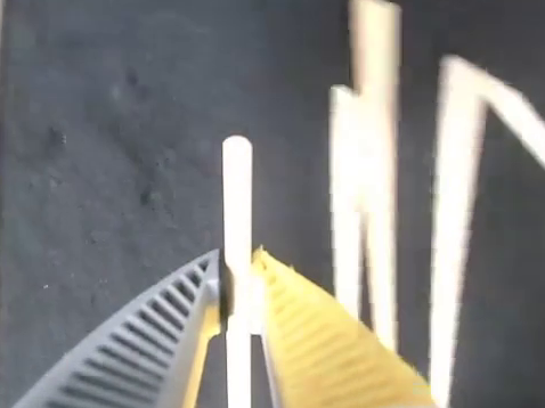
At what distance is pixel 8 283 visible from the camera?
195 mm

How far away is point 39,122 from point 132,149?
3.0 cm

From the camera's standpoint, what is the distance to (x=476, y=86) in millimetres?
162

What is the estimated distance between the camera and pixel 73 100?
0.518 ft

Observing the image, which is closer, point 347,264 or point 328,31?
point 328,31

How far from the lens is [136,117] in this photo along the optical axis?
162 mm

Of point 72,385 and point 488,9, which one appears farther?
point 488,9

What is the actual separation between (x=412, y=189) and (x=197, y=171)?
7.4 centimetres

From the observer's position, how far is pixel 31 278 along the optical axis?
0.194 m

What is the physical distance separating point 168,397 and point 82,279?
0.119 metres

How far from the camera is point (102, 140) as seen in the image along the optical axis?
0.544 feet

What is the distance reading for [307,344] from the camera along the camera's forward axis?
0.102 m

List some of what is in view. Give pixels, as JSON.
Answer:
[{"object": "single chopstick", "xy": [236, 171]}]

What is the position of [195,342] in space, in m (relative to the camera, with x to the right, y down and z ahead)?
(-0.016, 0.029, 0.109)

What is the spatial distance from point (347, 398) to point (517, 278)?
141 mm

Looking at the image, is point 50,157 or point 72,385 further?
point 50,157

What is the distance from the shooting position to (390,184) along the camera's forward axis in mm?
177

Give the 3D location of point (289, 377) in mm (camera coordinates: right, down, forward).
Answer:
(3, 31, 95)
